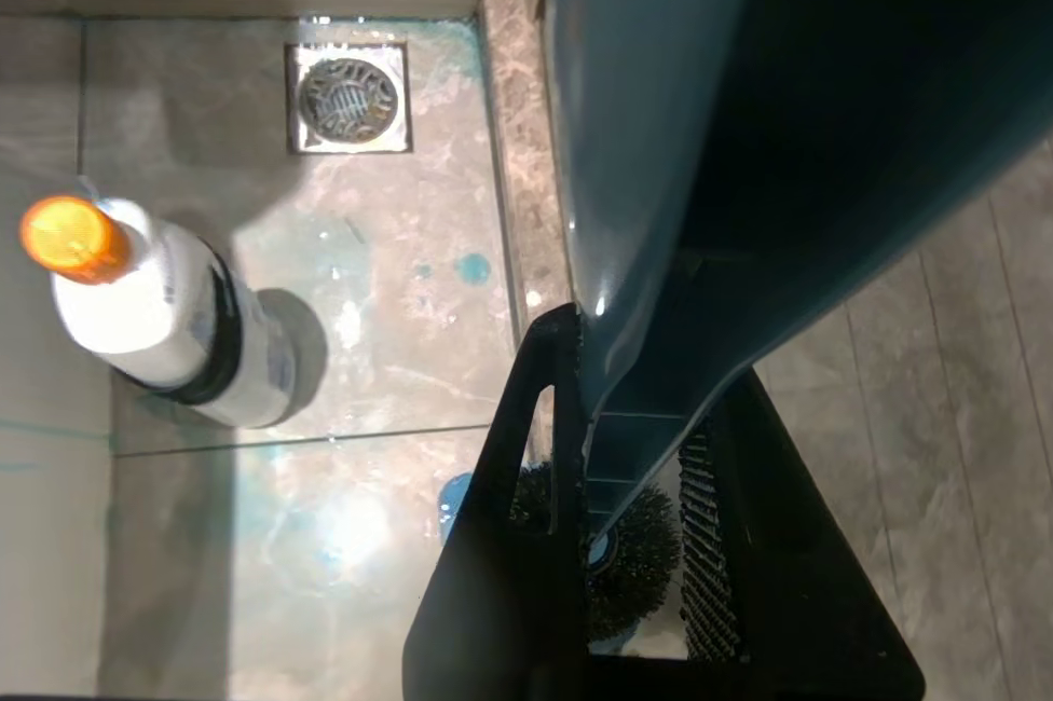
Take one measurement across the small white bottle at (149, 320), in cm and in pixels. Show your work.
Real size ≈ 7.6 cm
Edge pixels: (119, 369), (201, 241)
Apparent size = sqrt((201 - 119)^2 + (369 - 241)^2) = 152 px
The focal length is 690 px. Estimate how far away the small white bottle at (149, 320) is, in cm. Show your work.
Depth = focal length * real size / apparent size = 690 * 7.6 / 152 = 34.5 cm
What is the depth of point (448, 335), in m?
0.569
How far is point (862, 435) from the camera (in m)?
0.575
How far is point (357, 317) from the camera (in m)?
0.559
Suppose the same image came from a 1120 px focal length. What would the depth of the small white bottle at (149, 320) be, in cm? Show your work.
Depth = focal length * real size / apparent size = 1120 * 7.6 / 152 = 56.0 cm
